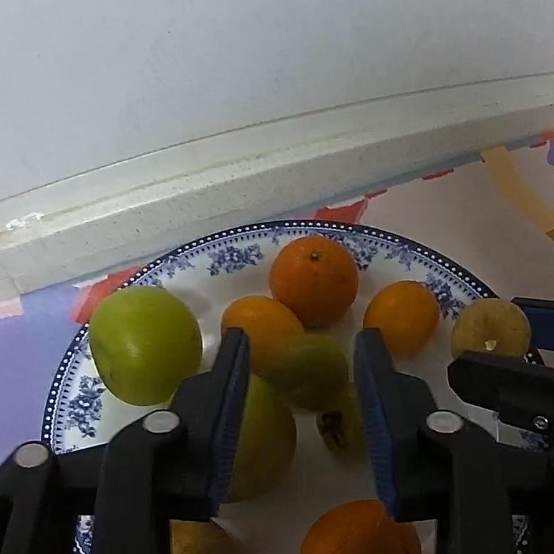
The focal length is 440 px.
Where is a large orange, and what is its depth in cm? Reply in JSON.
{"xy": [313, 277], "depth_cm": 19.0}
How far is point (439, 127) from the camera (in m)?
0.27
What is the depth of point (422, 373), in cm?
18.3
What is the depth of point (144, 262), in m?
0.23
